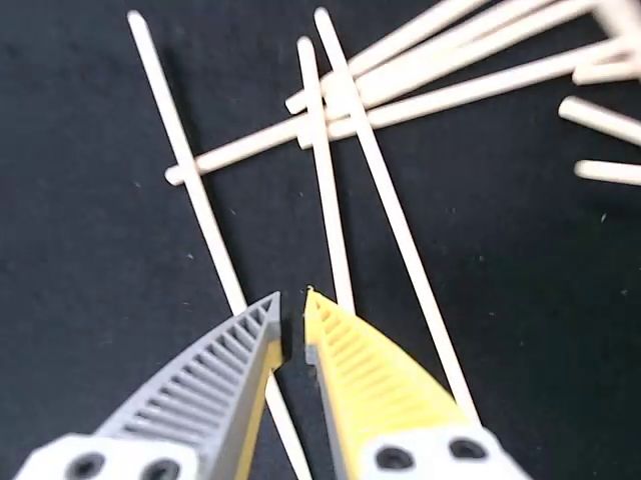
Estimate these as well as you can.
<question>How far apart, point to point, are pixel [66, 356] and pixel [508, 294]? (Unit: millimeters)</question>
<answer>170 mm</answer>
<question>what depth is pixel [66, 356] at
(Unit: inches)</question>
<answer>7.2 in</answer>
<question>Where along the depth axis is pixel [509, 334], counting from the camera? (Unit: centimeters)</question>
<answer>15.8 cm</answer>
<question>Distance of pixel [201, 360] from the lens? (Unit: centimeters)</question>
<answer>9.9 cm</answer>
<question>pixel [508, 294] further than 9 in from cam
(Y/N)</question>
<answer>N</answer>
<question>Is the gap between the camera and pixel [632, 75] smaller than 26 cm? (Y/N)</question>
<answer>Y</answer>
